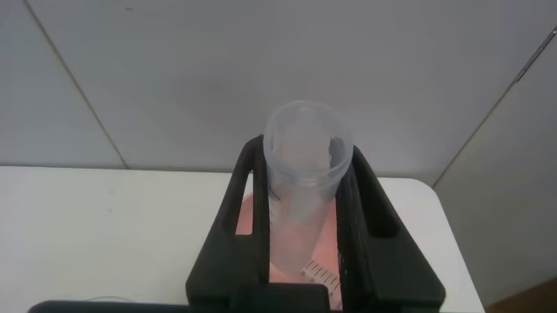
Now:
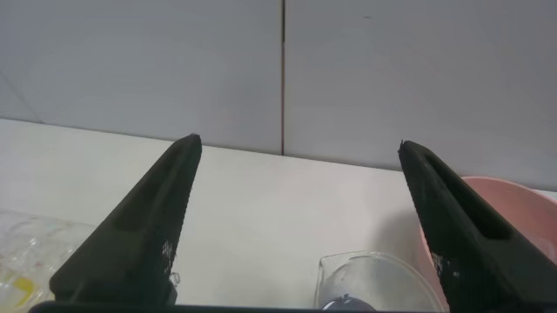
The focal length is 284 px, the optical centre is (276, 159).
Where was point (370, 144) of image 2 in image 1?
[210, 148]
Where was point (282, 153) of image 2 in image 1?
[124, 166]
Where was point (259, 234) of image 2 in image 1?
[74, 268]
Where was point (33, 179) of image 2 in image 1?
out of view
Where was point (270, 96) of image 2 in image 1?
[73, 105]
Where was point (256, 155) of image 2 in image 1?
[94, 171]
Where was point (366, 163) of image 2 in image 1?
[217, 168]
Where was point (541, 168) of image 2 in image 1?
[384, 156]
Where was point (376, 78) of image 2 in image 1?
[176, 77]
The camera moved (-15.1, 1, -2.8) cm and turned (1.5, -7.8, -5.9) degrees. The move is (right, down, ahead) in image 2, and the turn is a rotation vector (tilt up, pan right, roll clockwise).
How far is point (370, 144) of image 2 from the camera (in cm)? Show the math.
Match in image 1: (210, 148)
Lens distortion: small
Corrected for the turn = (210, 148) rotated by (-1.5, 7.8, 5.9) degrees = (251, 151)
Disparity in x = 251 - 370 = -119 px
Pixels from centre = 251 - 276 = -25 px
Depth = (focal length * move right - pixels from centre * move ahead) / disparity = (284 * (-15.1) - (-25) * (-2.8)) / (-119) = (-4288.4 - 70) / (-119) = -4358.4 / (-119) = 36.6 cm
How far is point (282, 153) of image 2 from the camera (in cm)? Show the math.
Match in image 1: (124, 166)
Lens distortion: small
Corrected for the turn = (124, 166) rotated by (-1.5, 7.8, 5.9) degrees = (170, 160)
Disparity in x = 170 - 282 = -112 px
Pixels from centre = 170 - 276 = -106 px
Depth = (focal length * move right - pixels from centre * move ahead) / disparity = (284 * (-15.1) - (-106) * (-2.8)) / (-112) = (-4288.4 - 296.8) / (-112) = -4585.2 / (-112) = 40.9 cm
